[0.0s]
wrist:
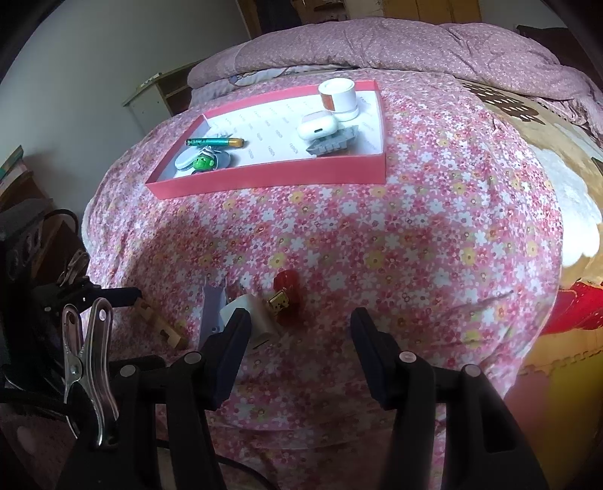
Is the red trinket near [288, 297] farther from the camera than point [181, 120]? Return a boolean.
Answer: false
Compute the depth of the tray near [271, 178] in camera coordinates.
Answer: 20.1 cm
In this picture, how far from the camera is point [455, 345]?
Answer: 10.0 cm
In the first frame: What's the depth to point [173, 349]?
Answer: 15.5 cm
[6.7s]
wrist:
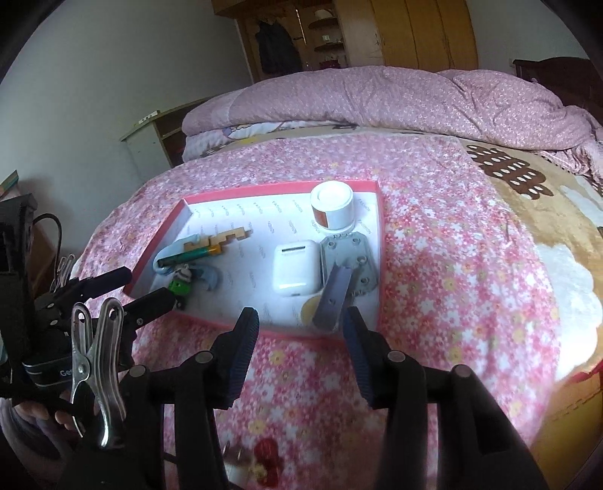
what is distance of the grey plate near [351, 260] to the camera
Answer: 20.8 cm
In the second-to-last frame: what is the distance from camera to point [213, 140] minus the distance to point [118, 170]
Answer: -15.6 cm
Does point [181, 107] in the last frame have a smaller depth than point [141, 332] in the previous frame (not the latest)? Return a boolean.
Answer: false
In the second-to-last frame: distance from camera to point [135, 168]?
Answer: 32.8 cm
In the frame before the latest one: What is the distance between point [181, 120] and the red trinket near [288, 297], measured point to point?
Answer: 60.5 cm
